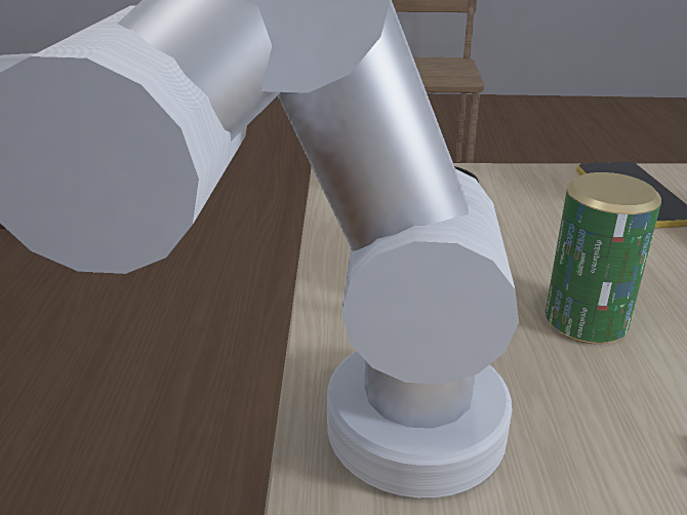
Q: Which lies at the greater depth: the spot at (68, 119) or the can at (601, 255)? Reply in plain English.
A: Farther: the can at (601, 255)
Q: Does the spot at (354, 79) sit beyond the 100 mm mark from the camera? Write 1 for yes and 0 for no.
A: 1
Q: Depth estimate for the spot at (82, 307), please. Answer in mm. Roughly is fine. Reply in plain English.
A: Roughly 2026 mm.
Q: i need the depth for the spot at (17, 353)
Answer in mm. Roughly is fine. Reply in plain English.
A: 1838 mm or so.
Q: What's the depth to the spot at (639, 176), in mm? Roughly is fine. Reply in plain English.
A: 787 mm.
